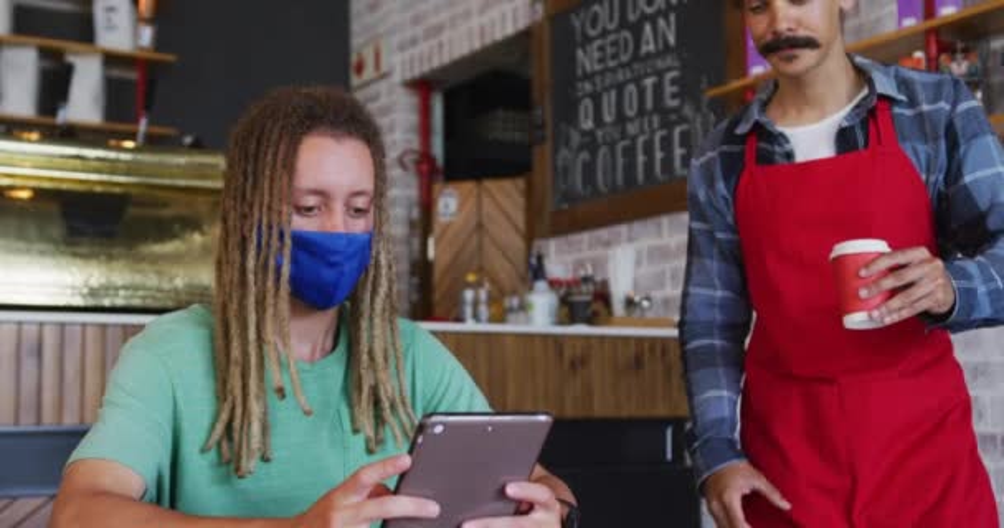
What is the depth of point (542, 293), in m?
3.879
